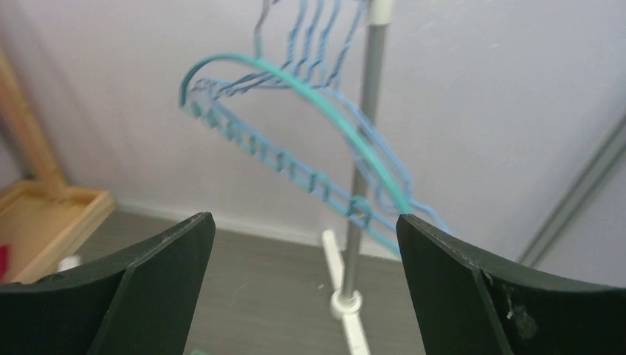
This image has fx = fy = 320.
How long is a straight line from the fingertips to the upright post at (367,111), in centimetres? Just the number.
Answer: 25.0
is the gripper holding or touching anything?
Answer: it doesn't look like it's holding anything.
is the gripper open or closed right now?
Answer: it's open
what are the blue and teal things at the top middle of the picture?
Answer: clothes hangers
